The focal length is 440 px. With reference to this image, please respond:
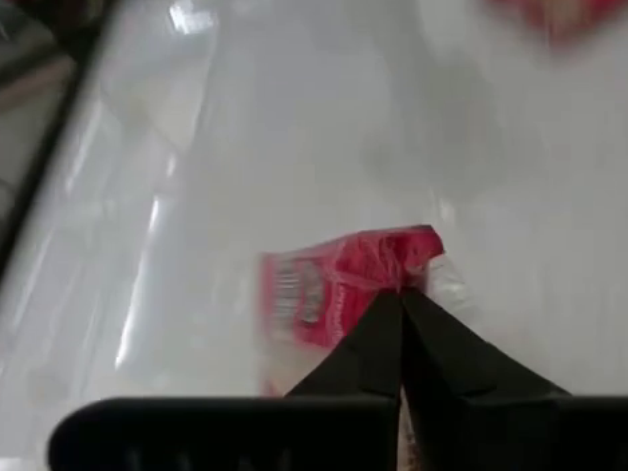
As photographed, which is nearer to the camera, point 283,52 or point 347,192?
point 347,192

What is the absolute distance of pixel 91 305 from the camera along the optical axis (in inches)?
15.35

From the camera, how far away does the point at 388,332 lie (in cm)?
7.8

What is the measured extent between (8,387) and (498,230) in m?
0.418

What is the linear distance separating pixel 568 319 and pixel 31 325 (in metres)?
0.442

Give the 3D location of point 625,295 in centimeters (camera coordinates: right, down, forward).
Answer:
(14.8, 2.8, 18.9)

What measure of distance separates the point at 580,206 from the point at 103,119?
20.52 inches

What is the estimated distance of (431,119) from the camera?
0.294 meters

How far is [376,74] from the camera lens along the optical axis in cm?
34.1

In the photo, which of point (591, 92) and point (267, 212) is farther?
point (267, 212)

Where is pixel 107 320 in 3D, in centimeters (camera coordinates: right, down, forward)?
(-16.6, 6.9, 37.1)

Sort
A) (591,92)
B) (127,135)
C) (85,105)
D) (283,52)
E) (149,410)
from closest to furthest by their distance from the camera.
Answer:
(149,410), (591,92), (283,52), (127,135), (85,105)

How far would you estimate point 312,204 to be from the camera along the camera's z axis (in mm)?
316

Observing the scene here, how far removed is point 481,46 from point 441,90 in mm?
44

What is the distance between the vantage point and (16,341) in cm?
42.0

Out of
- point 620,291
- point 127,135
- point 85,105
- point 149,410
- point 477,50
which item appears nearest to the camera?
point 149,410

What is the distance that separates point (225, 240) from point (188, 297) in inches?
2.00

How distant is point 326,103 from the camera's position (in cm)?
35.6

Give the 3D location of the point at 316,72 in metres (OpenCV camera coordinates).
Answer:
(0.003, -0.142, 0.380)

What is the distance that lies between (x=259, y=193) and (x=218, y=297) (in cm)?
8.7

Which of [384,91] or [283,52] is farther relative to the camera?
[283,52]

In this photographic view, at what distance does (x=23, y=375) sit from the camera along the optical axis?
393 mm

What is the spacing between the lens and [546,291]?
0.684ft
